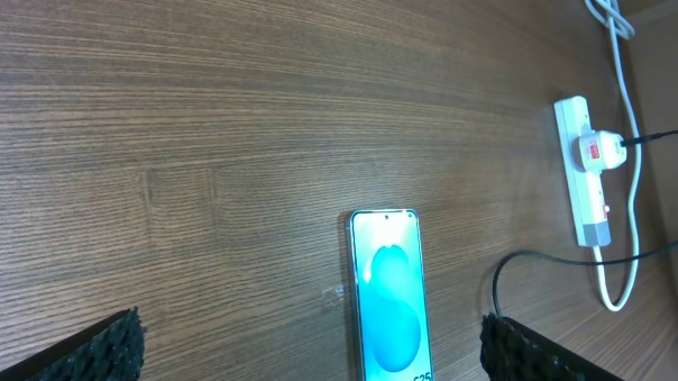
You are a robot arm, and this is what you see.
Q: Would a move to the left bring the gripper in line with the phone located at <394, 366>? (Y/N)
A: N.
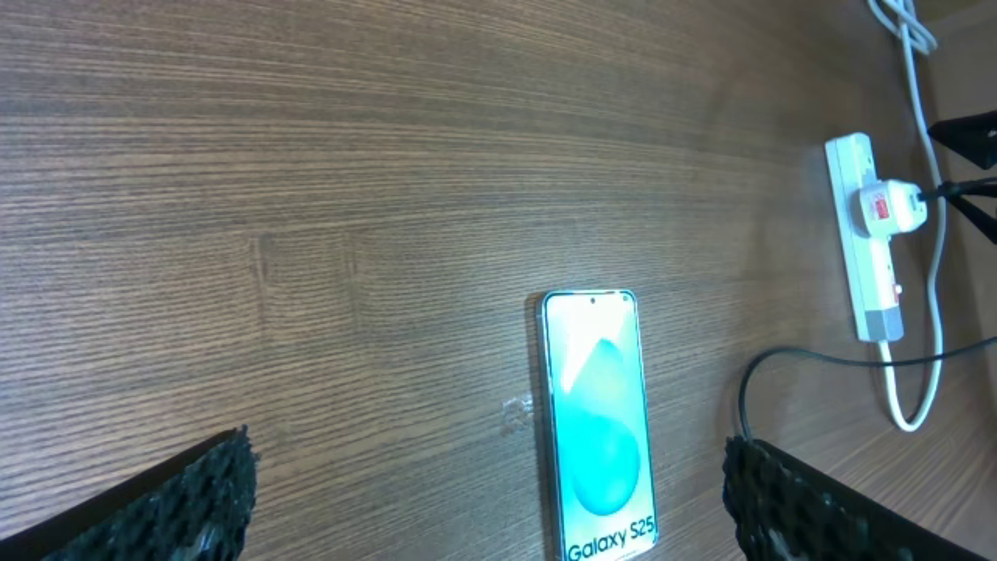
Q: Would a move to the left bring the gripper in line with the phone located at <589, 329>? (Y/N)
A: N.
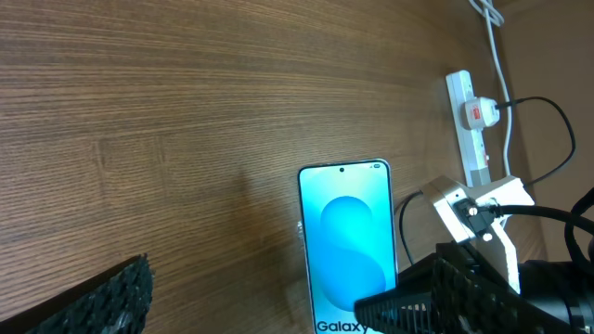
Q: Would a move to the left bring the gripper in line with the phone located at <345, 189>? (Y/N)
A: N.
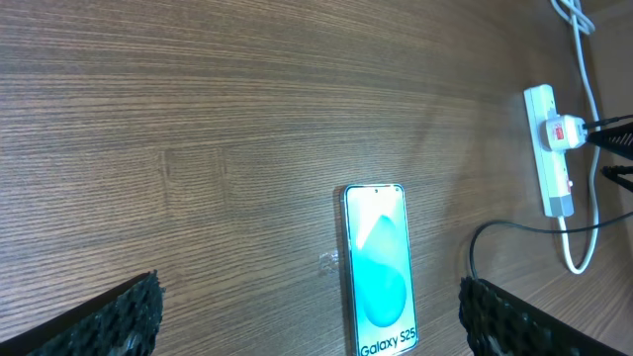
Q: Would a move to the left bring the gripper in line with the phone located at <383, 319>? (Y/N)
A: N.
